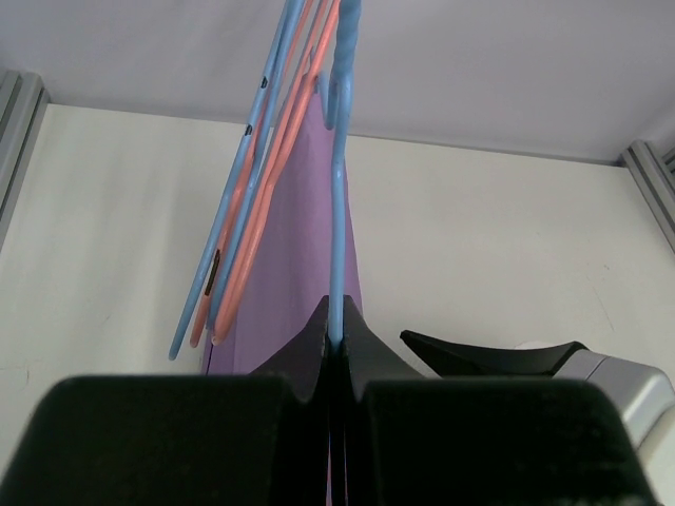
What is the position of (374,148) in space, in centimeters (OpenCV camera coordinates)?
(5.6, -17.2, 68.0)

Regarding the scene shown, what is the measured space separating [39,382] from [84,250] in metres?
0.16

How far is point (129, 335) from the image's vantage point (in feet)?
1.47

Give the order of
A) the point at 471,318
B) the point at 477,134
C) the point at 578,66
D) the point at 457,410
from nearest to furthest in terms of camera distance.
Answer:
the point at 457,410
the point at 471,318
the point at 578,66
the point at 477,134

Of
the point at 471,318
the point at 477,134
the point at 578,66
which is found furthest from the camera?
the point at 477,134

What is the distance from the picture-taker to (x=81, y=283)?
0.47 m

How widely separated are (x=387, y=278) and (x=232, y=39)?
1.248 ft

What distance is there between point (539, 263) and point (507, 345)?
159 millimetres

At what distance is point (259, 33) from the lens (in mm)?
539

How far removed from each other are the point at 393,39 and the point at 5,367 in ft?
1.97

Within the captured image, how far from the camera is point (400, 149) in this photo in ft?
2.27

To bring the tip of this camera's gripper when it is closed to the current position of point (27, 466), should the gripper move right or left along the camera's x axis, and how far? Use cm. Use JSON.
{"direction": "left", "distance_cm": 2.1}

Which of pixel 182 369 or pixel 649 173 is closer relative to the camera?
pixel 182 369

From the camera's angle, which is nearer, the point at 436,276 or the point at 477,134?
the point at 436,276

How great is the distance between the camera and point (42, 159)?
1.787ft

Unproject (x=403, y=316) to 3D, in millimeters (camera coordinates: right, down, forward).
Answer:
(80, 84, 528)

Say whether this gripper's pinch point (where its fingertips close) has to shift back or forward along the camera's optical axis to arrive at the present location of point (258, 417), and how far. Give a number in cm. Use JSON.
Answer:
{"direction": "back", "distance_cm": 11.7}

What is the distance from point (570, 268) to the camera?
2.060 feet

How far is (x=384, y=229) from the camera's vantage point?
1.956 feet

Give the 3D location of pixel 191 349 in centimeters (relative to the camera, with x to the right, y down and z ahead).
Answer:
(-16.7, 10.9, 45.5)

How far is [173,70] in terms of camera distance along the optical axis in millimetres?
576

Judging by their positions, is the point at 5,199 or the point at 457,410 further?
the point at 5,199

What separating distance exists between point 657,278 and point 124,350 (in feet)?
2.55

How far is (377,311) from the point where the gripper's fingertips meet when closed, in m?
0.38

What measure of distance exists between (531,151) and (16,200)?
822 mm

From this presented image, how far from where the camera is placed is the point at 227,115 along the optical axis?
0.65m

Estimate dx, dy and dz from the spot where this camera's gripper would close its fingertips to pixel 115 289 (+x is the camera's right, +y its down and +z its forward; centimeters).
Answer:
(-26.0, 2.7, 32.3)
